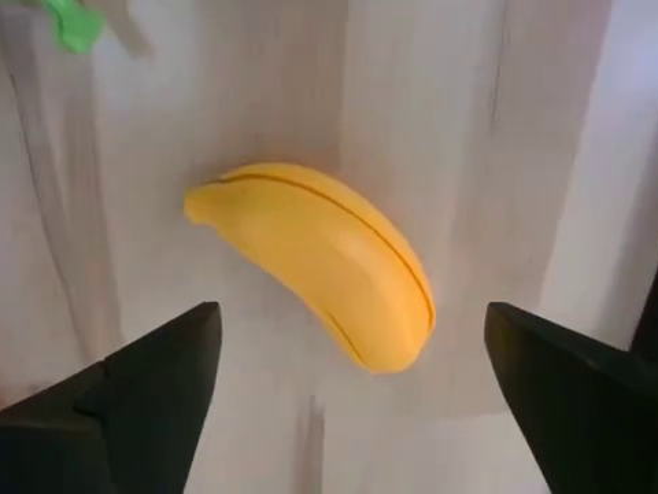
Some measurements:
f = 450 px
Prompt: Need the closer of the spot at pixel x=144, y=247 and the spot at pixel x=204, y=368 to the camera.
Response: The spot at pixel x=204, y=368.

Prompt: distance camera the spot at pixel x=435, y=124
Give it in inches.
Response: 6.1 inches.

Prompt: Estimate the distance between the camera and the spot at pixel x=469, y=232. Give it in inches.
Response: 6.8 inches.

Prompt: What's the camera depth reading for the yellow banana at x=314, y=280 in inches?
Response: 5.4 inches.

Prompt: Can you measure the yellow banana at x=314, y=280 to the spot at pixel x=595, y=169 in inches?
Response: 4.7 inches.

